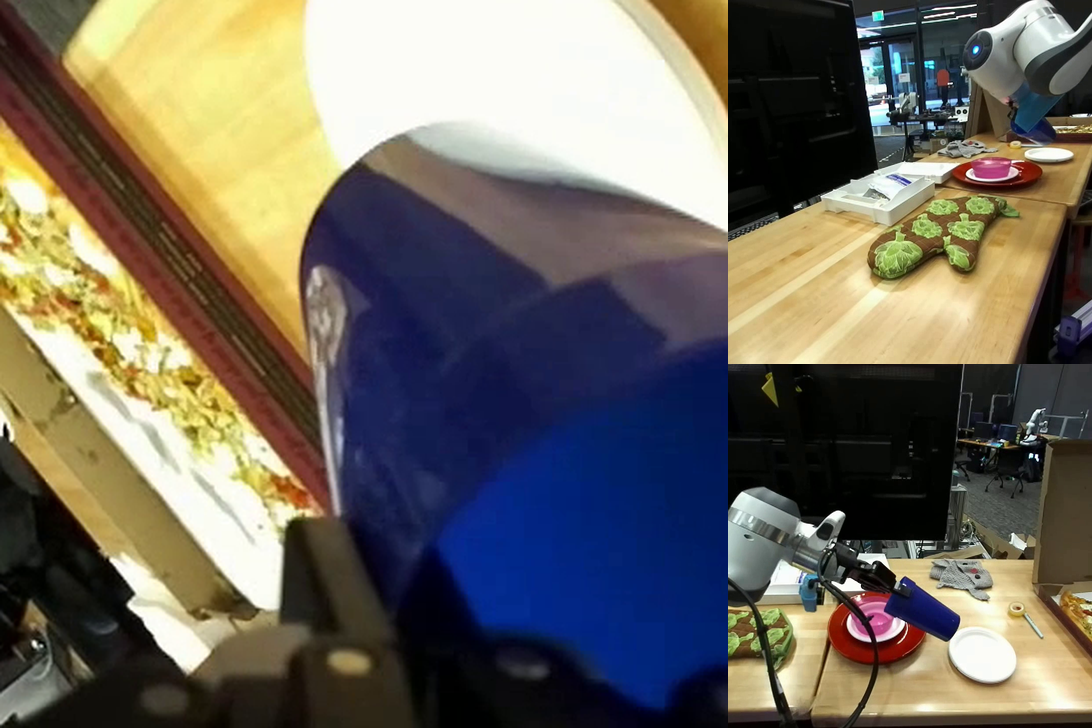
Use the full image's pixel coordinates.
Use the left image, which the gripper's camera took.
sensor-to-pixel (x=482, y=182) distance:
213 mm
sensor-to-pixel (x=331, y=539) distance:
161 mm
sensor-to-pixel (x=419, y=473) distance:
151 mm
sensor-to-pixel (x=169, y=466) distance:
956 mm
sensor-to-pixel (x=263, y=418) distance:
632 mm
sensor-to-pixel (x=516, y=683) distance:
127 mm
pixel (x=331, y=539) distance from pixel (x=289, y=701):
42 mm
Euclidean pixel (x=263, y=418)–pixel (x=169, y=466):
342 mm
